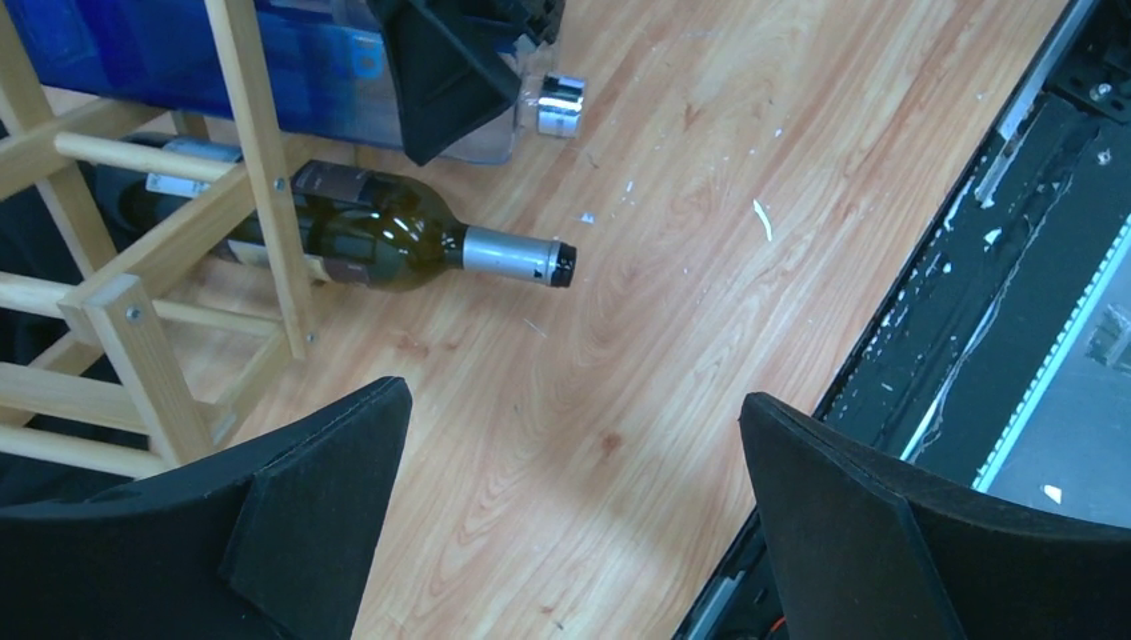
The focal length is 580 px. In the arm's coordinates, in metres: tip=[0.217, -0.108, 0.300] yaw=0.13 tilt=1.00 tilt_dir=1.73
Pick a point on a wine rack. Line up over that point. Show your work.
Wine rack: at (111, 310)
Spot straight below the gripper: (592, 399)
Error right in the picture ≈ -0.168 m
Error up in the picture ≈ 0.027 m
Picture right, in the arm's axes = (cos(yaw), sin(yaw)) = (cos(0.13), sin(0.13)) = (0.992, 0.130)
Picture up, in the arm's axes = (-sin(yaw), cos(yaw)) = (-0.130, 0.992)
Move = error right × picture right + error up × picture up = -0.168 × (0.992, 0.130) + 0.027 × (-0.130, 0.992) = (-0.170, 0.005) m
Target = tip + move = (0.217, -0.108) + (-0.170, 0.005) = (0.047, -0.103) m
Length of the move = √((-0.170)² + 0.005²) = 0.170 m
Already lined up (within 0.02 m)? 0.170 ≥ 0.02, so no
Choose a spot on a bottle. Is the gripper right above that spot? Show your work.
Bottle: at (383, 234)
Spot straight below the gripper: (592, 399)
Error right in the picture ≈ -0.123 m
Error up in the picture ≈ 0.094 m
Picture right, in the arm's axes = (cos(yaw), sin(yaw)) = (cos(0.13), sin(0.13)) = (0.992, 0.130)
Picture up, in the arm's axes = (-sin(yaw), cos(yaw)) = (-0.130, 0.992)
Move = error right × picture right + error up × picture up = -0.123 × (0.992, 0.130) + 0.094 × (-0.130, 0.992) = (-0.134, 0.077) m
Target = tip + move = (0.217, -0.108) + (-0.134, 0.077) = (0.083, -0.031) m
Length of the move = √((-0.134)² + 0.077²) = 0.155 m
Lined up (within 0.02 m)? 0.155 ≥ 0.02, so no
